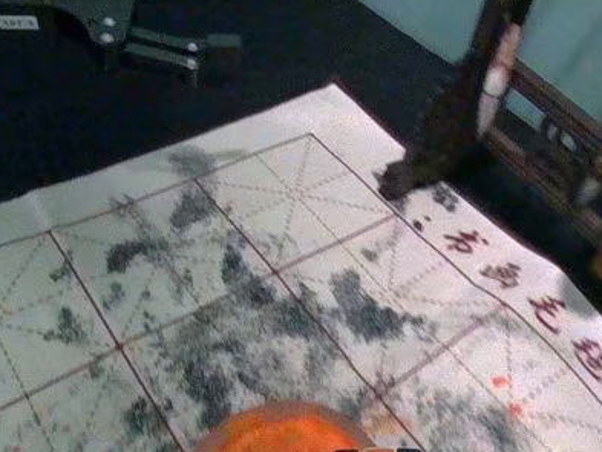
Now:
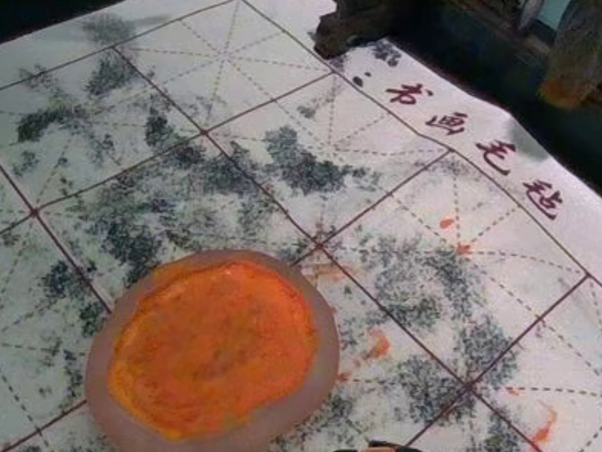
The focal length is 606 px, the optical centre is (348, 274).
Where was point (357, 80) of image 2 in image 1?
[417, 224]
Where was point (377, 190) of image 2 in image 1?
[434, 342]
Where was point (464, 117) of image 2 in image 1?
[518, 269]
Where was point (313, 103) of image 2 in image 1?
[376, 246]
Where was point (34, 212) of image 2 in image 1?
[119, 346]
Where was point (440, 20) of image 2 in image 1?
[496, 166]
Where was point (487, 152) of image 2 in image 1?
[539, 308]
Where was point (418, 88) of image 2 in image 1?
[474, 236]
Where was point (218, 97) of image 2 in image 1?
[288, 236]
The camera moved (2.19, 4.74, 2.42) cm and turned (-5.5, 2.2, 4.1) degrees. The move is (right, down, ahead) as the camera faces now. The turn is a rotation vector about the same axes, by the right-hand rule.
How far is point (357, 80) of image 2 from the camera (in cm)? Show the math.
Match in image 1: (417, 224)
Lens distortion: small
Without the rotation = (417, 224) rotated by (5.5, -2.2, -4.1) degrees = (388, 161)
Parallax in y = 161 − 80 = 81 px
Pixels from centre = 161 − 274 = -113 px
Depth = (focal length × move down − pixels from centre × move ahead) / parallax = (606 × 4.74 − (-113) × 2.42) / 81 = (2872.44 − (-273.46)) / 81 = 3145.9 / 81 = 38.8 cm
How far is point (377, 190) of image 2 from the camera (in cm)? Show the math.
Match in image 1: (434, 342)
Lens distortion: small
Without the rotation = (434, 342) rotated by (5.5, -2.2, -4.1) degrees = (412, 278)
Parallax in y = 278 − 190 = 88 px
Pixels from centre = 278 − 274 = 4 px
Depth = (focal length × move down − pixels from centre × move ahead) / parallax = (606 × 4.74 − 4 × 2.42) / 88 = (2872.44 − 9.68) / 88 = 2862.76 / 88 = 32.5 cm
